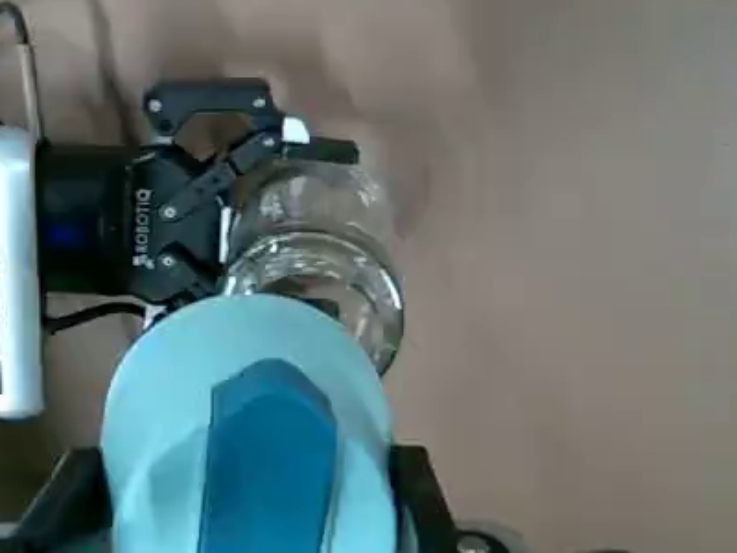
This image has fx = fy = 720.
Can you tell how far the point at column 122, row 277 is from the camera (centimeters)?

33.5

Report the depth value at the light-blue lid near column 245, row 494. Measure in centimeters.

12.0

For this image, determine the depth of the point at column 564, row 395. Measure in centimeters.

43.3

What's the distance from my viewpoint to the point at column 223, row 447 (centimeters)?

11.6

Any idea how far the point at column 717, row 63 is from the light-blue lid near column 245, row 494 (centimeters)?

35.7

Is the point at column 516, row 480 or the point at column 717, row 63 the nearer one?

point at column 717, row 63

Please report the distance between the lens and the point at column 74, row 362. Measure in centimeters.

41.0

